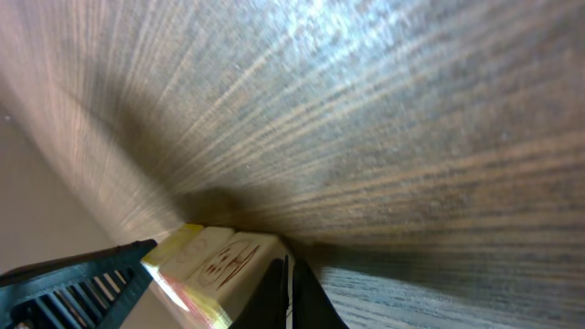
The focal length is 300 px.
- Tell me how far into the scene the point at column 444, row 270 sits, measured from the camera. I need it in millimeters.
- about 64 mm
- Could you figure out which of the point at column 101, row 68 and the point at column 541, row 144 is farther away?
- the point at column 101, row 68
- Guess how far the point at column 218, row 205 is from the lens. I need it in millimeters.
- about 124 mm
